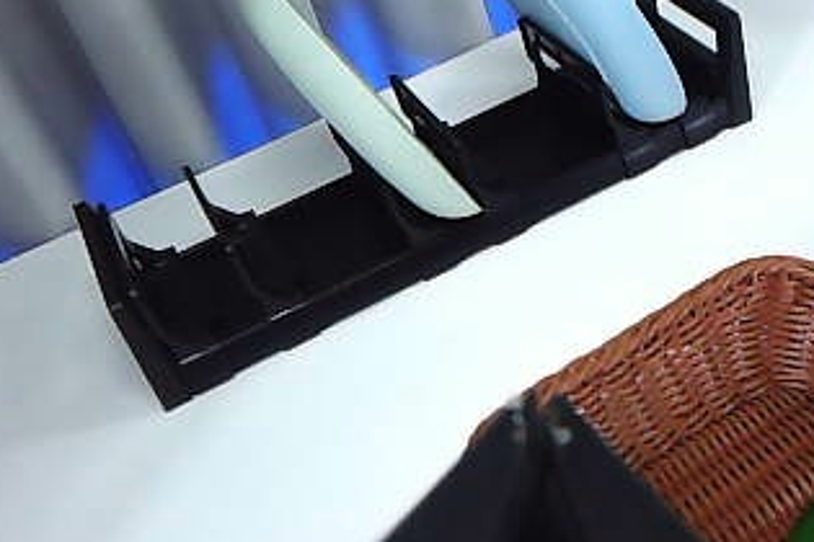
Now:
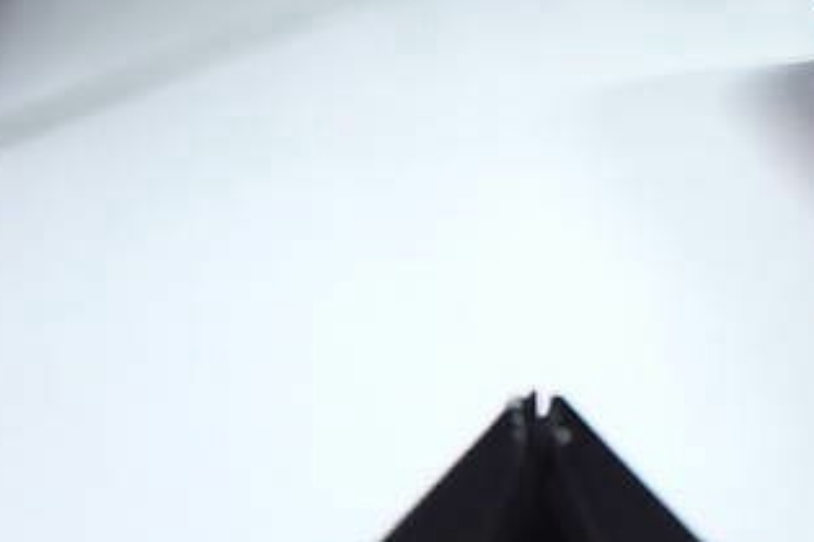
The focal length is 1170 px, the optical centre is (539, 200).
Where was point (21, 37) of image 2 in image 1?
out of view
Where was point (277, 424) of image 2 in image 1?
out of view
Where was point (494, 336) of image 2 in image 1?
out of view
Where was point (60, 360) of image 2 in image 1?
out of view
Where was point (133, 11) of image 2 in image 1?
out of view
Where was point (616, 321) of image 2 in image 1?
out of view
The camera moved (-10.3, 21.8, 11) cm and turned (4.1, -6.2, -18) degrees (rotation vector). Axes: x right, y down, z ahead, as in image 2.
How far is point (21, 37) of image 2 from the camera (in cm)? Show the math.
Same point in image 1: out of view, so can't triangulate
Estimated depth ≈ 47.5 cm
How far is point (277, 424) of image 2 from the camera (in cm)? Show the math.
Same point in image 1: out of view, so can't triangulate
Estimated depth ≈ 28.9 cm
